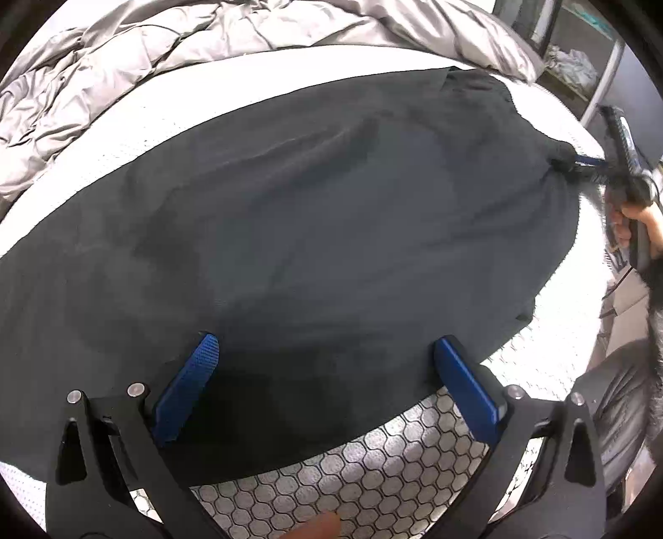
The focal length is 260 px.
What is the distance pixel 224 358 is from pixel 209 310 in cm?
2.8

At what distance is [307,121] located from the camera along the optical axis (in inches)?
7.61

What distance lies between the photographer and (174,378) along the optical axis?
0.071 metres

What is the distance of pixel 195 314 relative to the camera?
121 mm

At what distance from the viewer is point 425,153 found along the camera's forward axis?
17.5cm

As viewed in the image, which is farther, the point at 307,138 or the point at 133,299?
the point at 307,138

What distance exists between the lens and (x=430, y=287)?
0.128 m

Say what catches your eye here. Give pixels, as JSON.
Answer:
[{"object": "rumpled grey duvet", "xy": [174, 48]}, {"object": "white mattress", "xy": [417, 468]}]

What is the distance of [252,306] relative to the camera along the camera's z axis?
11.9 cm

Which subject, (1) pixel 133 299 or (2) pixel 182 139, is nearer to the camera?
(1) pixel 133 299

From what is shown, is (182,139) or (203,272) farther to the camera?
(182,139)

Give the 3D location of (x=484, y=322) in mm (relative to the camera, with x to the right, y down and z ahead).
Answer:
(84, 29, 122)

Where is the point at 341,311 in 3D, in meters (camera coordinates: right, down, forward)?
(0.004, 0.019, 0.118)

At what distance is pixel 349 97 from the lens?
0.702 ft

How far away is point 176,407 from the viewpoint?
68 mm

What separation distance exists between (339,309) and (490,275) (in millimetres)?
93

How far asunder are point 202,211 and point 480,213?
0.598 ft

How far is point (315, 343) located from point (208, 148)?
0.171 m
